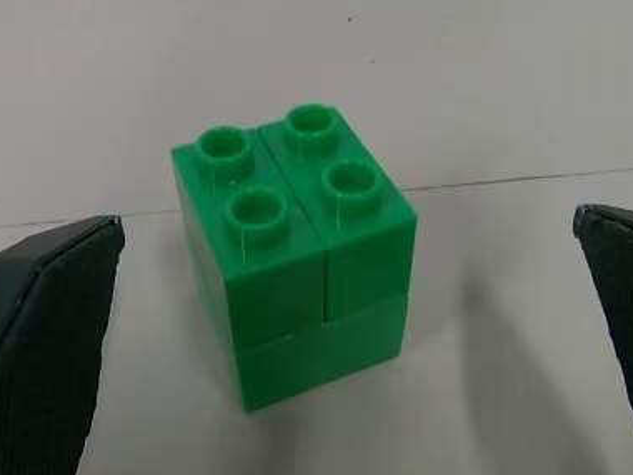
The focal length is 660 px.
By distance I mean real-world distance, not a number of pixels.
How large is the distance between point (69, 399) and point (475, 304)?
8.8cm

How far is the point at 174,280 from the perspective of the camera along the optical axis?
0.468ft

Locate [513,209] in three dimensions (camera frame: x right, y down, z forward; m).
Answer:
(0.047, -0.007, 0.158)

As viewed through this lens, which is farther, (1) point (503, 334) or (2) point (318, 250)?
(1) point (503, 334)

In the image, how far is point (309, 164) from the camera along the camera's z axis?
0.113 meters

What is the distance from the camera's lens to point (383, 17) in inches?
8.98

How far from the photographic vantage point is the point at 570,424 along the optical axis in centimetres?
12.1

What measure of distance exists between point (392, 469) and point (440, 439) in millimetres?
11

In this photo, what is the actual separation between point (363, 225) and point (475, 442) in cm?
4.6

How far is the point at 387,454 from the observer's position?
0.387 ft

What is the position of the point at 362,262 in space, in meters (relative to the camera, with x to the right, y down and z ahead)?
(0.007, 0.004, 0.106)

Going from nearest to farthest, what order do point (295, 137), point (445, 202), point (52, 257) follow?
point (52, 257)
point (295, 137)
point (445, 202)

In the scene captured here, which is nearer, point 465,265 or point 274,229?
point 274,229

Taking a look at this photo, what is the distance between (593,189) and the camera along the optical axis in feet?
0.531

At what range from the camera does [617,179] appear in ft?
0.540

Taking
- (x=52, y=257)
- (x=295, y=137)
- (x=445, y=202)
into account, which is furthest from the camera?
(x=445, y=202)

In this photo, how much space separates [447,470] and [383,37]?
0.148 meters

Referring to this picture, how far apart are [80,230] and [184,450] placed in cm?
4.7

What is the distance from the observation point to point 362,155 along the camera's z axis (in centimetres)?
11.3

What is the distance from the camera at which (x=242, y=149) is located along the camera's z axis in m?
0.114

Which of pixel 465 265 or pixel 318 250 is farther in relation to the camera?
pixel 465 265

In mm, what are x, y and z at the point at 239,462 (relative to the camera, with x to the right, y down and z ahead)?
(-14, 39, 116)
